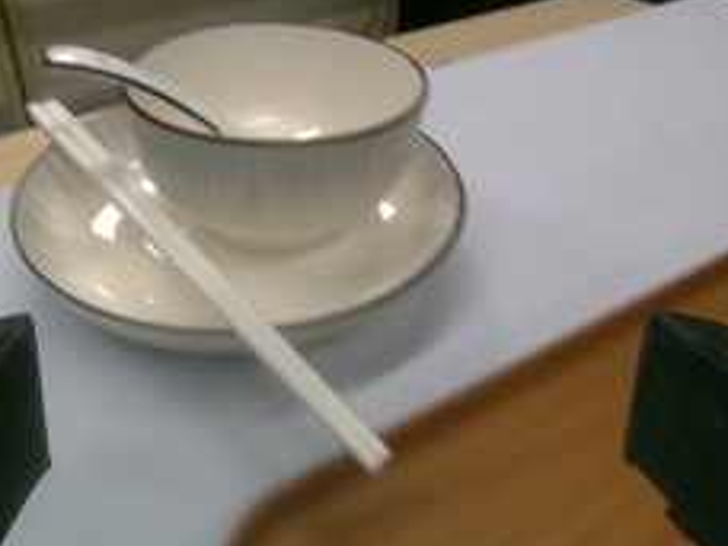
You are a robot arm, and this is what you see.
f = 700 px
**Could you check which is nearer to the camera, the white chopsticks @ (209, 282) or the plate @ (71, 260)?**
Pretty sure it's the white chopsticks.

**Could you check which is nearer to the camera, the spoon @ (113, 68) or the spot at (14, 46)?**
Pretty sure it's the spoon @ (113, 68).

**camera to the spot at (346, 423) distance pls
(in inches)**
7.3 inches, roughly.

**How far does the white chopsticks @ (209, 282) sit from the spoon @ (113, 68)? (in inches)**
Approximately 3.5 inches.

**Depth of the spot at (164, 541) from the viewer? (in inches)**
I'd say 7.4 inches.

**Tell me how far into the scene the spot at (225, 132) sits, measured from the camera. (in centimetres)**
Looks like 26.5 centimetres.

